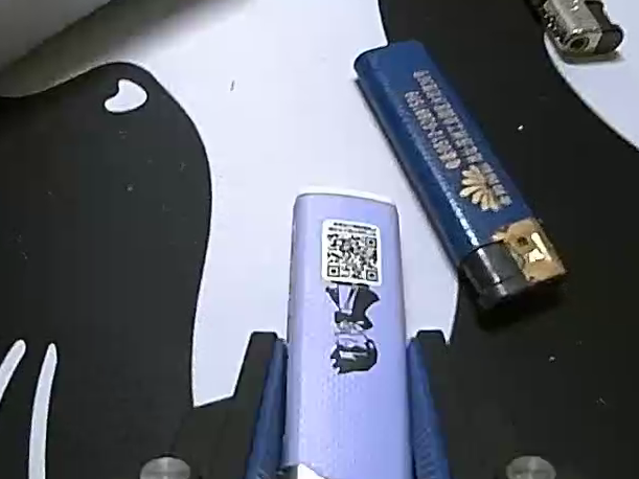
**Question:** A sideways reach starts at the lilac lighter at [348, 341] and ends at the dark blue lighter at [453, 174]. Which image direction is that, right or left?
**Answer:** Right.

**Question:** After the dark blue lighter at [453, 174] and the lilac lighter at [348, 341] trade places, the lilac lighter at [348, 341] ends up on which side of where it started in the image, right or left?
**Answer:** Right.

